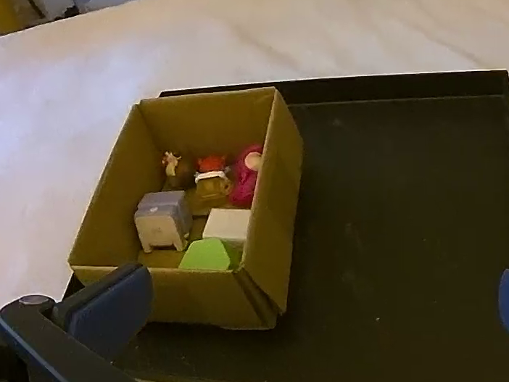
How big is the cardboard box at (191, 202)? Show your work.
Physical span ≈ 17.7 cm
Edges: (94, 192), (295, 213)
Apparent span = √((295 - 94)² + (213 - 192)²) = 202 px
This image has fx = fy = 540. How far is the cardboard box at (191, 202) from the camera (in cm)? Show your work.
Depth = focal length · physical span / apparent span = 540 · 17.7 / 202 = 47.3 cm
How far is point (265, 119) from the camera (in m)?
0.503
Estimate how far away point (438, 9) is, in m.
0.730
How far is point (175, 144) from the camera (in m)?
0.539
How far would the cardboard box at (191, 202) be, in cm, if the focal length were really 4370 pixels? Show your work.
Depth = focal length · physical span / apparent span = 4370 · 17.7 / 202 = 382.9 cm
